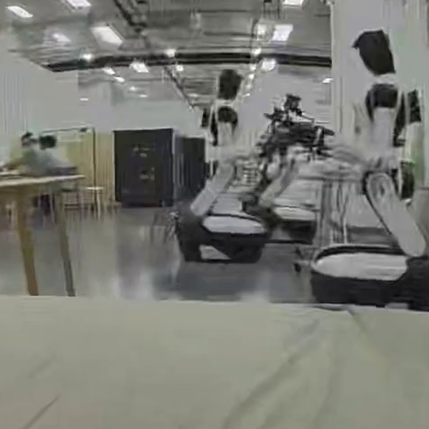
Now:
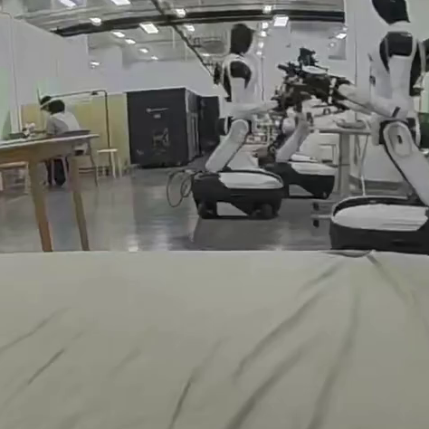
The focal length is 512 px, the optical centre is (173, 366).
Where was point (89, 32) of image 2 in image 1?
[80, 68]
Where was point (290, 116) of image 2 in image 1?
[274, 161]
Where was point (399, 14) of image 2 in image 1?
[386, 66]
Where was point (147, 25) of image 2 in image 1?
[137, 64]
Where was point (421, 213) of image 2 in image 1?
[401, 262]
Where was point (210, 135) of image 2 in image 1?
[195, 177]
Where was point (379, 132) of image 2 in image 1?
[362, 181]
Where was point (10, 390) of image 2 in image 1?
out of view
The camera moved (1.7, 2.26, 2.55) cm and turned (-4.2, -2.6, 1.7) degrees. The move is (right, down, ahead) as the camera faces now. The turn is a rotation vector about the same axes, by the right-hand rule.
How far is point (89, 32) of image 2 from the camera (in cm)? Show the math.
In image 1: (80, 68)
Lens distortion: too large to triangulate
Estimated depth ≈ 721.5 cm
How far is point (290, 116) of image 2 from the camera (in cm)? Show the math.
In image 1: (274, 161)
Lens distortion: too large to triangulate
Estimated depth ≈ 465.0 cm
